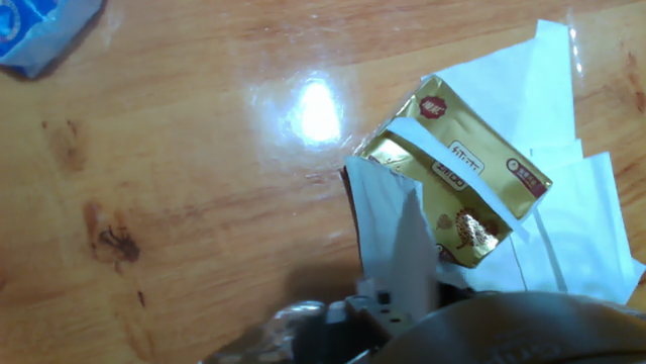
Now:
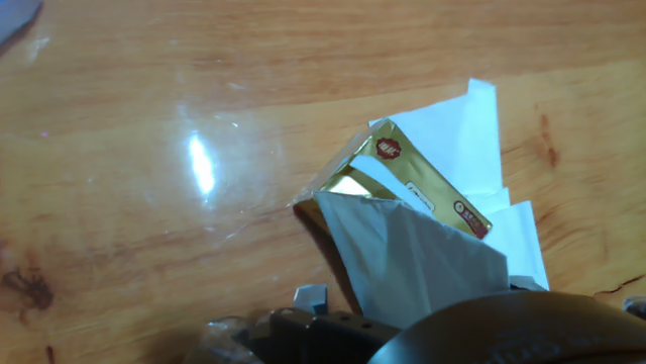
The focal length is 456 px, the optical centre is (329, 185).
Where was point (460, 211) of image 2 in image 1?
[514, 169]
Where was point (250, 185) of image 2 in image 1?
[302, 149]
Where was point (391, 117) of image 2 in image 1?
[441, 72]
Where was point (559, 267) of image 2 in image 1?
[642, 224]
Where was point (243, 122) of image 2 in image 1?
[295, 88]
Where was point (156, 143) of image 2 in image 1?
[215, 113]
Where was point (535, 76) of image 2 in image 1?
[620, 9]
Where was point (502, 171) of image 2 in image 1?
[575, 120]
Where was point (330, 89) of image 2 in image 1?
[379, 46]
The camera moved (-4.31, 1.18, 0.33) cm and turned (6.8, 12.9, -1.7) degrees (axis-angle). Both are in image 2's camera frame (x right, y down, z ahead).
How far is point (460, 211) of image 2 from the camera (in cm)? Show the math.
In image 1: (514, 169)
Lens distortion: small
Without the rotation = (514, 169) rotated by (-6.8, -12.9, 1.7) degrees = (403, 226)
Disparity in x = 403 - 460 = -57 px
Pixels from centre = 403 - 329 = 74 px
Depth = (focal length · move right - pixels from centre · move ahead) / disparity = (456 · (-4.31) - 74 · 0.33) / (-57) = (-1965.36 - 24.42) / (-57) = -1989.78 / (-57) = 34.9 cm
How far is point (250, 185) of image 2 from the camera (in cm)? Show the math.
In image 1: (302, 149)
Lens distortion: small
Without the rotation = (302, 149) rotated by (-6.8, -12.9, 1.7) degrees = (196, 201)
Disparity in x = 196 - 250 = -54 px
Pixels from centre = 196 - 329 = -133 px
Depth = (focal length · move right - pixels from centre · move ahead) / disparity = (456 · (-4.31) - (-133) · 0.33) / (-54) = (-1965.36 - (-43.89)) / (-54) = -1921.47 / (-54) = 35.6 cm
